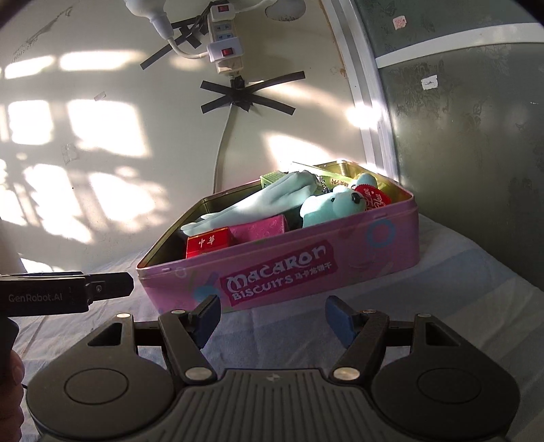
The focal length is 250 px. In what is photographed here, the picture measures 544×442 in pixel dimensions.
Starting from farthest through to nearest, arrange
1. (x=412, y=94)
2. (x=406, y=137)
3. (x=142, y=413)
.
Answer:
1. (x=406, y=137)
2. (x=412, y=94)
3. (x=142, y=413)

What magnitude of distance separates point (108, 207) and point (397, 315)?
61.8cm

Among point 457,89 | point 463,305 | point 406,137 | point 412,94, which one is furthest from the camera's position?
point 406,137

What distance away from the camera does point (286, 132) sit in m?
0.522

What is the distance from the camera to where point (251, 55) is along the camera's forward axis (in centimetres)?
44.0

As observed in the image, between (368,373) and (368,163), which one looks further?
(368,163)

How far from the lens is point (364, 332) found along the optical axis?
0.078 meters

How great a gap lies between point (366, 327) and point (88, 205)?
66.0 cm

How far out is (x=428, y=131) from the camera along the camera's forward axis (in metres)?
0.342

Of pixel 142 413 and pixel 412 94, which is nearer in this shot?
pixel 142 413

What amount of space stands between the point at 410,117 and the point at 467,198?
179mm

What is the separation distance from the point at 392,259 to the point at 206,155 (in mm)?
439

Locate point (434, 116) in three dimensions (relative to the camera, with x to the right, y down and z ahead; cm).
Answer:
(25.5, -19.6, 31.1)

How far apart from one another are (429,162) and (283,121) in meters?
0.316

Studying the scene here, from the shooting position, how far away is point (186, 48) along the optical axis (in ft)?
1.334

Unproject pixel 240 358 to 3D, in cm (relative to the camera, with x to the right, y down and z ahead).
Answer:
(-2.9, 10.1, 19.5)

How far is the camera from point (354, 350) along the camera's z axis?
6.7 cm

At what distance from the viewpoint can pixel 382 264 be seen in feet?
0.748

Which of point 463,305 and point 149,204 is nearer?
point 463,305

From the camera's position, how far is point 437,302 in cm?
18.0

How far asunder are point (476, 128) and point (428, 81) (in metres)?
0.112

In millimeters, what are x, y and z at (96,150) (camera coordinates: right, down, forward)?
(-419, -206, 452)

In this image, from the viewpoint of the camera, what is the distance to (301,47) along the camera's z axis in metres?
0.446
